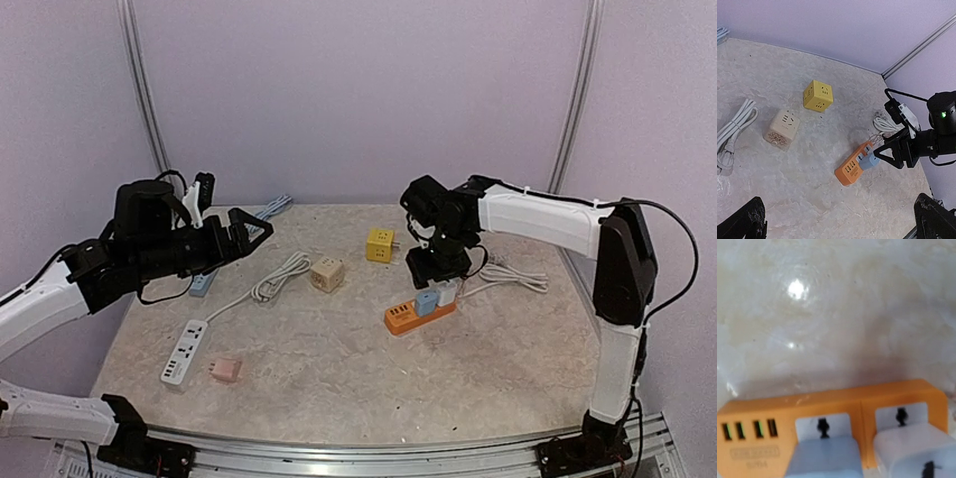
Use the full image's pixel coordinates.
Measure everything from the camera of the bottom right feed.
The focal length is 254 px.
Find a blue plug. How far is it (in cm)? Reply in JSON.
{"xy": [824, 458], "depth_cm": 13.0}
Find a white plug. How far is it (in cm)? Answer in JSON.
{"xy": [918, 453], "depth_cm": 11.9}
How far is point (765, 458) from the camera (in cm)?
15.5
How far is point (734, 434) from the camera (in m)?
0.152
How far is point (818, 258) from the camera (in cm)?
17.1
